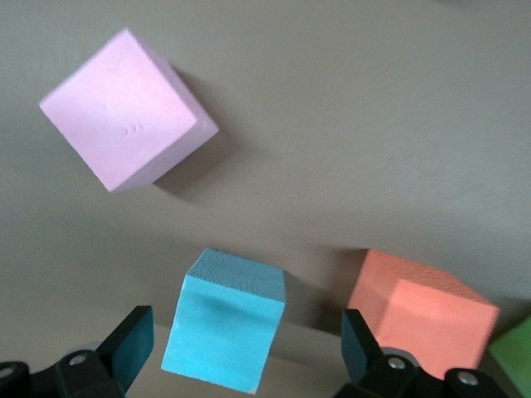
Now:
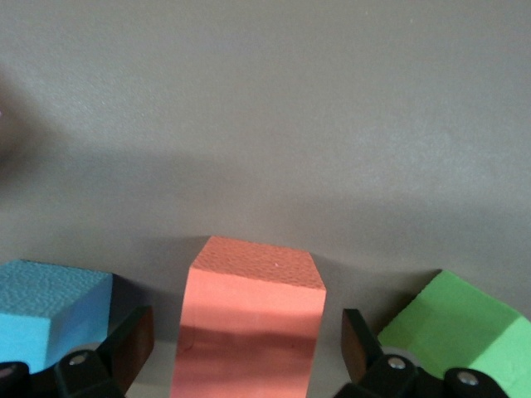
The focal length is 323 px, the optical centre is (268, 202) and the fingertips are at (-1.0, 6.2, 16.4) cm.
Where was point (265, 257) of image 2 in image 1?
[427, 273]
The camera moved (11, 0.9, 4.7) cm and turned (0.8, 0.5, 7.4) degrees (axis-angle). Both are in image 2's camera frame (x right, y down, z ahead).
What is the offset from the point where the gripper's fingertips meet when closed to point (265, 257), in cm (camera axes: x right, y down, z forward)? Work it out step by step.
Match in image 1: (427, 273)
Lens distortion: small
With the camera's turn undone = (427, 273) rotated by (-0.8, -0.5, -7.4) degrees = (432, 257)
Shift in x = 432 - 265 = 167 px
Pixels from centre = 432 - 268 = 164 px
Depth = (focal length × move right - pixels from centre × move ahead) / shift = (323 × 11 - 164 × 4.7) / 167 = (3553 - 770.8) / 167 = 2782.2 / 167 = 16.7 cm
Right of the camera = (x - centre x) × depth / focal length = (265 - 268) × 16.7 / 323 = -0.2 cm
Down from the camera = (y - centre y) × depth / focal length = (257 - 202) × 16.7 / 323 = 2.8 cm
From the fingertips = (right, down, depth) - fingertips = (-0.2, 2.8, 16.7) - (-1.0, 6.2, 16.4) = (0.8, -3.4, 0.3) cm
Is that point where the fingertips would close? no
